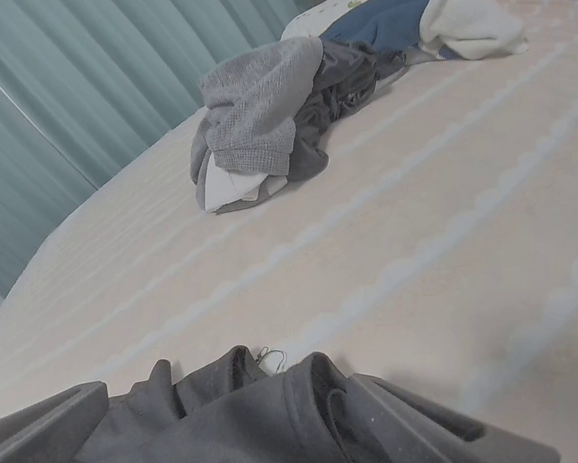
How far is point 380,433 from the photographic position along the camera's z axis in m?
0.073

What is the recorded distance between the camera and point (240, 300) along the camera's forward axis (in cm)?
20.1

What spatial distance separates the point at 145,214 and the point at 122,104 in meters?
1.142

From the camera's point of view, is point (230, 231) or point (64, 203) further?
point (64, 203)

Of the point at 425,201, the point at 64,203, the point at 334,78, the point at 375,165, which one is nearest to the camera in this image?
the point at 425,201

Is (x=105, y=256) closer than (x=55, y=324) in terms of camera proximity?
No

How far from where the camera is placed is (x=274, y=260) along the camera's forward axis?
0.218 m

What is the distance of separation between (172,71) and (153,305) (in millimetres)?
1378

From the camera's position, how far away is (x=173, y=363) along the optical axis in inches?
7.10

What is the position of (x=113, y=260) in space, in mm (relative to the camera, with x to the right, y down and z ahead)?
(-286, 45, 375)

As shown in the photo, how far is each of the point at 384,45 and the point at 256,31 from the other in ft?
4.020

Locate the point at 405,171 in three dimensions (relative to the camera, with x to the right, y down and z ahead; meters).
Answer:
(0.099, -0.051, 0.224)

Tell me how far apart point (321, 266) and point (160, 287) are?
0.177m

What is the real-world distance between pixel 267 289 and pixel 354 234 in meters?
0.076

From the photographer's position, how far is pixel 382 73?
1.140 ft

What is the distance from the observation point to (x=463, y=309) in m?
0.131

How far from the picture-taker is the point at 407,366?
12.3 centimetres

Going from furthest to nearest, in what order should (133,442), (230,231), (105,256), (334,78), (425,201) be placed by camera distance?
(105,256), (334,78), (230,231), (425,201), (133,442)

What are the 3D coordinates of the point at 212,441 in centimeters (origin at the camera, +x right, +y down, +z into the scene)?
(-3.2, 10.2, 10.3)

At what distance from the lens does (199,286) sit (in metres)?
0.234

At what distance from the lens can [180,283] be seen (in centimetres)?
24.9

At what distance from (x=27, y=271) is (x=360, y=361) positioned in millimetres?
1364

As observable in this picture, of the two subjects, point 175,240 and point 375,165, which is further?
point 175,240
